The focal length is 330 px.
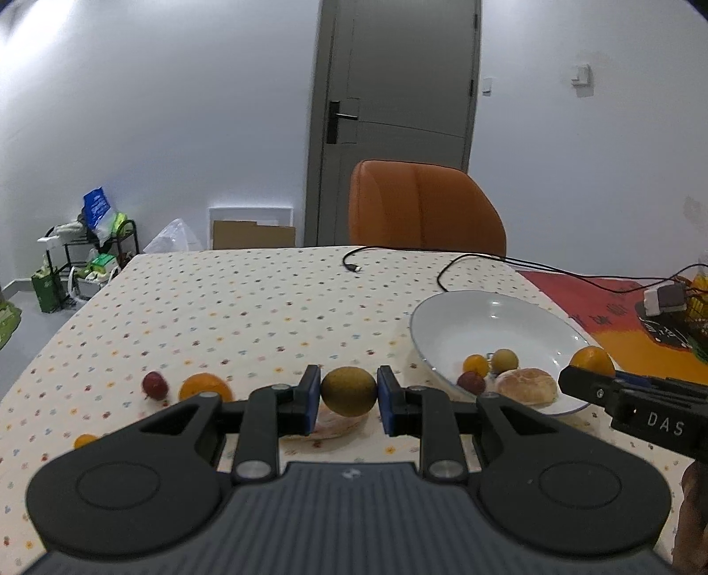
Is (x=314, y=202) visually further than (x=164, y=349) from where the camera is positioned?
Yes

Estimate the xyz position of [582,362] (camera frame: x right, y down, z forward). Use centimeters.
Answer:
(15.2, 4.4, 17.5)

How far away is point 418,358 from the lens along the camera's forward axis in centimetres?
31.5

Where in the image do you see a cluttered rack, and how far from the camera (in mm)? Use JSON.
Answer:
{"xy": [93, 239], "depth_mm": 1397}

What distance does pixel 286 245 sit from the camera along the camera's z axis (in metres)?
1.694

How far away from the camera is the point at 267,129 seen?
4.826 ft

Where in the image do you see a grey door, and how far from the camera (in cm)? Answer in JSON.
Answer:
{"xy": [394, 115], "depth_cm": 151.6}

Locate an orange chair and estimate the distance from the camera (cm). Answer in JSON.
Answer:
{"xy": [425, 208], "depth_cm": 76.9}

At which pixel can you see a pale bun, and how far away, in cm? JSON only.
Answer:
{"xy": [328, 427], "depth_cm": 21.7}

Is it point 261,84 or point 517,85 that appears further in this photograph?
point 261,84

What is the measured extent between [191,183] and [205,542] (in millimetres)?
1812

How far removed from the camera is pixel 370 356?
0.318 m

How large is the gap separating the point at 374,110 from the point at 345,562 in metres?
1.763

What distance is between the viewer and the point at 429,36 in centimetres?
131.9

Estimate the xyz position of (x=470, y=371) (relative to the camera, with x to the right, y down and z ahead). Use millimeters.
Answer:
(102, 65, 265)

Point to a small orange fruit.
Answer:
[85, 440]

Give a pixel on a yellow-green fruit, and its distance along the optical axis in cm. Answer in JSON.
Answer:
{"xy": [348, 390], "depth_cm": 13.1}

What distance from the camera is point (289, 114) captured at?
1.453 meters

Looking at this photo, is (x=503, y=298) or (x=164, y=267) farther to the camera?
(x=164, y=267)

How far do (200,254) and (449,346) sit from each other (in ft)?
1.386

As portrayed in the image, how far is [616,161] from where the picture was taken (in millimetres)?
706

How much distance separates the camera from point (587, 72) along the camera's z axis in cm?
70.1

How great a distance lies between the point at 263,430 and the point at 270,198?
5.583 feet
